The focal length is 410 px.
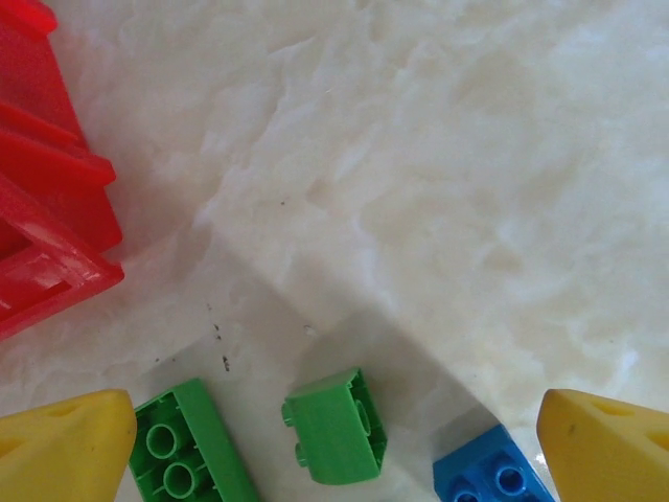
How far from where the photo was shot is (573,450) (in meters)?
0.082

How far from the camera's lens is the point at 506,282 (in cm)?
15.8

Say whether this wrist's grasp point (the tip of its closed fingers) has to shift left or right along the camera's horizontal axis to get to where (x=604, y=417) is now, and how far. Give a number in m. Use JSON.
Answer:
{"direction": "right", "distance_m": 0.050}

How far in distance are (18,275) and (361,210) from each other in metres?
0.133

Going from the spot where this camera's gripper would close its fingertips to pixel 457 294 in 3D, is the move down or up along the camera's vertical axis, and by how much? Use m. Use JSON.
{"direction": "up", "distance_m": 0.020}

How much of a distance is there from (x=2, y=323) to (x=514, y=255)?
0.204m

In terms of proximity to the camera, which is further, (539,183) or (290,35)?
(290,35)

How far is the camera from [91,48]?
206 millimetres

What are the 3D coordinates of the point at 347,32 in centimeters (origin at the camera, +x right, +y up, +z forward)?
(0.6, 9.8, 17.9)

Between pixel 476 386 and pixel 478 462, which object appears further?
pixel 476 386

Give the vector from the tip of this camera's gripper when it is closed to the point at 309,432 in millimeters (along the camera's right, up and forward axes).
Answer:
(-9, -26, 49)

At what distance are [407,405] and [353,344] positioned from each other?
31 mm

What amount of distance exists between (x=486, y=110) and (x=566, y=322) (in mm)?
88

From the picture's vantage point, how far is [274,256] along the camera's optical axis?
0.177 metres

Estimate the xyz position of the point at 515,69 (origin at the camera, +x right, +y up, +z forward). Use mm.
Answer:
(73, 75, 163)

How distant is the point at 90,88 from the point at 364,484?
0.224 meters

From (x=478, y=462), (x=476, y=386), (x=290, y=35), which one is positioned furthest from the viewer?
(x=290, y=35)

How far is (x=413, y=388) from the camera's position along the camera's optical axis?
0.528ft

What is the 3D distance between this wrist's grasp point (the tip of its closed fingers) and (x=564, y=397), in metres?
0.048

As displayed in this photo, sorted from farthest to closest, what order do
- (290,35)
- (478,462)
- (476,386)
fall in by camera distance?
(290,35) > (476,386) > (478,462)

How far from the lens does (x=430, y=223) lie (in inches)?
6.51

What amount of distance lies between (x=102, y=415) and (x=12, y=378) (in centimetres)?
16.4

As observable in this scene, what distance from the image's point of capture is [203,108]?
7.49 inches

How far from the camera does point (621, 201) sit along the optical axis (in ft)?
0.498

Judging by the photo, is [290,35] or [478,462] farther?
[290,35]

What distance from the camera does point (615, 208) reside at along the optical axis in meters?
0.152

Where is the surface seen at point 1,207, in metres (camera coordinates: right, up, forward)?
(-0.108, 0.016, 0.132)
